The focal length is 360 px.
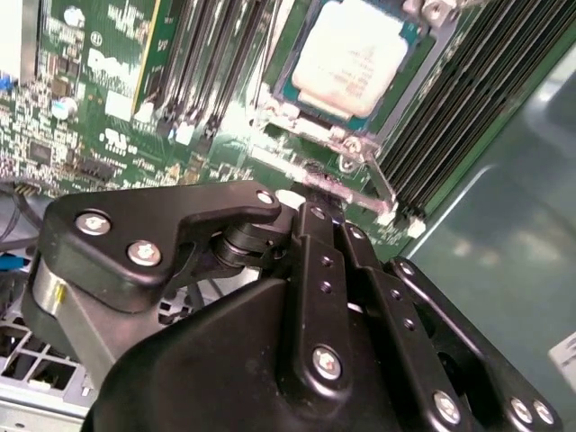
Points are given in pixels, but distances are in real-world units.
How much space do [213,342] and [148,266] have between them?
0.019 metres

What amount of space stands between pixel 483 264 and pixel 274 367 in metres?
0.140

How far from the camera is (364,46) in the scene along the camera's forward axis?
15.8 centimetres

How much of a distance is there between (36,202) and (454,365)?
0.823 ft

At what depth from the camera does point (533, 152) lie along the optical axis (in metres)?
0.165

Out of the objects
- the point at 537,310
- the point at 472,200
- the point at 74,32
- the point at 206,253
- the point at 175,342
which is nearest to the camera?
the point at 175,342

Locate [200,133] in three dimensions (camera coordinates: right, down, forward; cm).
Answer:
(-4.2, -4.0, 17.5)

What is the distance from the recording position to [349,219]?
0.219 meters

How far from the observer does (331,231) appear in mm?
117

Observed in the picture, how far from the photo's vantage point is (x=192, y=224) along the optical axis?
88mm

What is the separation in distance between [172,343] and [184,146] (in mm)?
151

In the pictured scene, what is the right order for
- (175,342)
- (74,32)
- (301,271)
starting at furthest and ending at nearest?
(74,32), (301,271), (175,342)

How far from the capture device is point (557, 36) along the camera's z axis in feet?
0.526

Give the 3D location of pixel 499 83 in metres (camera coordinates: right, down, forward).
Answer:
(0.104, -0.064, 0.172)

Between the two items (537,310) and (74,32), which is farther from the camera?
(74,32)

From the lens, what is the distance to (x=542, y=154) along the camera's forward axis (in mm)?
160

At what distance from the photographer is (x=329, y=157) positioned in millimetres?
196

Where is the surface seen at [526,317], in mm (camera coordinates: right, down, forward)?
(94, 41, 139)

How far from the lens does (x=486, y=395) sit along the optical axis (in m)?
0.081

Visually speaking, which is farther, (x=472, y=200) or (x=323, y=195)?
(x=472, y=200)

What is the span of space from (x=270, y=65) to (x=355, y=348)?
0.443 feet

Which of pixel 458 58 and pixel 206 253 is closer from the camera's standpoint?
pixel 206 253
